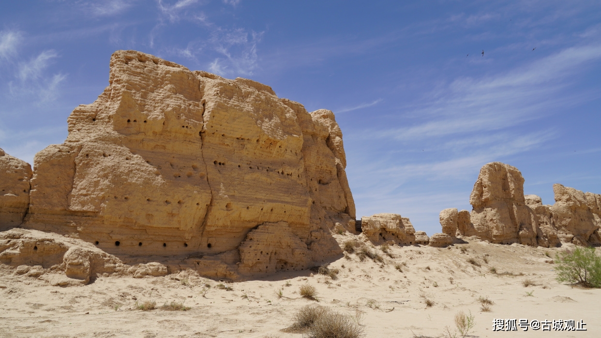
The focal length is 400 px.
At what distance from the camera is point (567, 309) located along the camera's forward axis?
874 cm

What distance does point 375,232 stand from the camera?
17.5 meters

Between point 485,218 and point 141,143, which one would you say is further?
point 485,218

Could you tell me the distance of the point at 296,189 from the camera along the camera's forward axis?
1546 centimetres

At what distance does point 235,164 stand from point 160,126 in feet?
9.17

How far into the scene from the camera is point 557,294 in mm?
11156

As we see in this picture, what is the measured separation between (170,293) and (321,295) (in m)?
4.35

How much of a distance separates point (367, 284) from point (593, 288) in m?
6.86

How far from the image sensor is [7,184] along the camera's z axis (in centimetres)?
1041

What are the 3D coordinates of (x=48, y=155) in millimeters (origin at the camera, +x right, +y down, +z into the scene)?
(-7016, -377, 11000)

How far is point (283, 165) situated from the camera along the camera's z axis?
51.0ft

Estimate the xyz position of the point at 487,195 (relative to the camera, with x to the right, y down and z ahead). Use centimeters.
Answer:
(1049, 147, 2225)

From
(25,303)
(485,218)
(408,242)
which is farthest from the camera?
(485,218)

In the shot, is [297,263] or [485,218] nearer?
[297,263]

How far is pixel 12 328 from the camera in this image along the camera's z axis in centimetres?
693

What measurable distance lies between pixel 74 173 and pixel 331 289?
8406mm

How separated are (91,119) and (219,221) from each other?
5.03 metres

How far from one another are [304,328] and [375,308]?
115 inches

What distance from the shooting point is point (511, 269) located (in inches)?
704

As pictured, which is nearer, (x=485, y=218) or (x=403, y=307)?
(x=403, y=307)

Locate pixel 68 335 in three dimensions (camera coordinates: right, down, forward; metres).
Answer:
(-3.92, 2.81, 6.69)

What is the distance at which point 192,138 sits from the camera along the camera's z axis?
13281 millimetres

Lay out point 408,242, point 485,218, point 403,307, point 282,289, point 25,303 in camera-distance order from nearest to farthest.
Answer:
point 25,303 < point 403,307 < point 282,289 < point 408,242 < point 485,218
